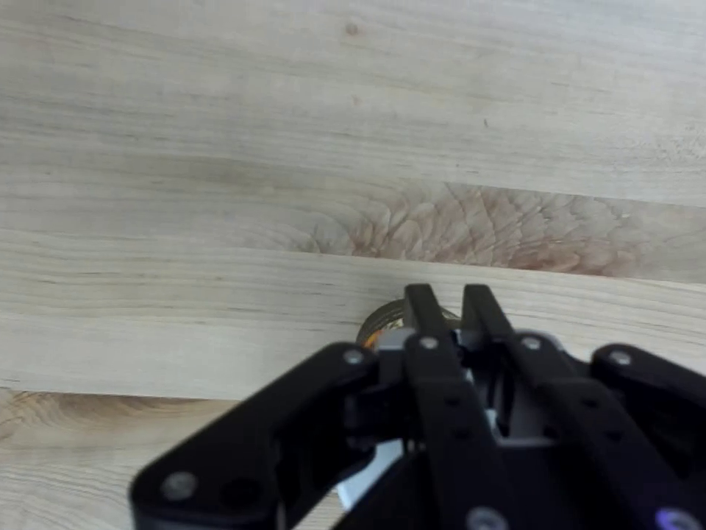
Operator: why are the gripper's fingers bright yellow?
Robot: They aren't yellow, the fingers are black.
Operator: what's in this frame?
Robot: A black gripper is over a pale wooden surface, mostly hiding something with a round metallic-looking rim and a bit of orange.
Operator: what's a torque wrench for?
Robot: It tightens a bolt or nut to a set torque so it isn't left too loose or overtightened.
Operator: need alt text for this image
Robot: Wrist-camera view of a dark gripper above a light wood surface, partly covering a round-rimmed object.
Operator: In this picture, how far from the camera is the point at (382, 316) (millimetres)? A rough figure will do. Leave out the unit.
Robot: 282
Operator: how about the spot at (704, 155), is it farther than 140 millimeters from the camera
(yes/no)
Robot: Yes
